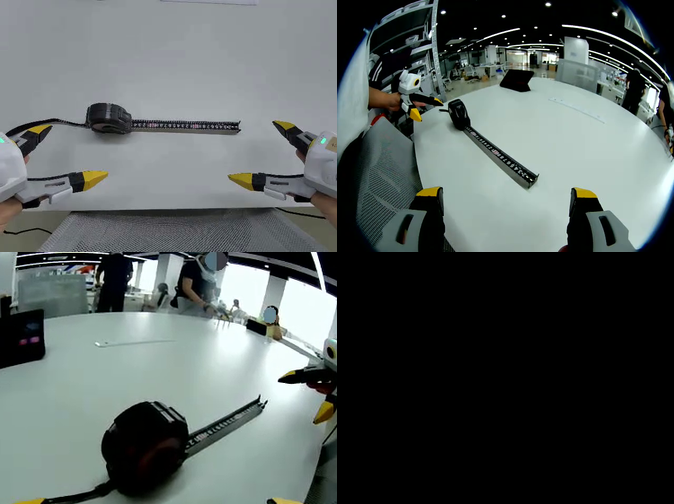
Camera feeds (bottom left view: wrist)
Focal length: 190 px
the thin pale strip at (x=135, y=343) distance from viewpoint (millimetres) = 602
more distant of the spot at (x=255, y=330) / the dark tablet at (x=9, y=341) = spot at (x=255, y=330)
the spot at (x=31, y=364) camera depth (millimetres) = 373
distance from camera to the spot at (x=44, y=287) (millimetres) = 862
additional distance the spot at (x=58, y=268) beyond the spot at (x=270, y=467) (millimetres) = 4403
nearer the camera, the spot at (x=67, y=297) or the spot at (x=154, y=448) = spot at (x=154, y=448)
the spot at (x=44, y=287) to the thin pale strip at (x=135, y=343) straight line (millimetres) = 809
